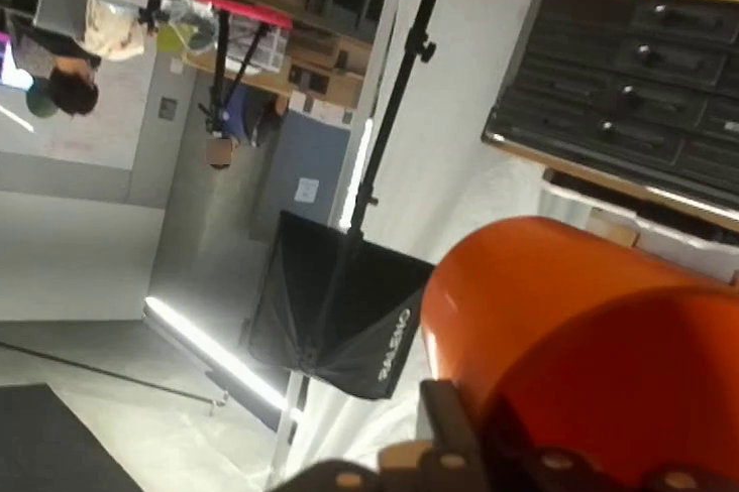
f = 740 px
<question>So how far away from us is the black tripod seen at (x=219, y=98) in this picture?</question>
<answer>105.4 in.</answer>
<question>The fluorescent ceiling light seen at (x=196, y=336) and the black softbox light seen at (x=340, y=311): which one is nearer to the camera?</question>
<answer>The black softbox light.</answer>
